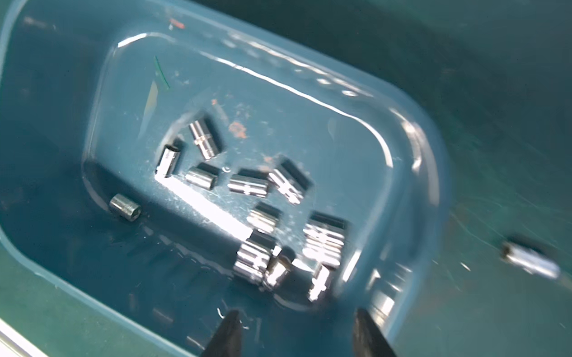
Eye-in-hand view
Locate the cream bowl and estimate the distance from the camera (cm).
No cream bowl in view, so I can't say.
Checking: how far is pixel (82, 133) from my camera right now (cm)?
22.7 cm
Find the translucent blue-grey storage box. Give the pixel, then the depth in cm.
(43, 100), 18.9 cm
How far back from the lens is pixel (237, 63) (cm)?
20.4 cm
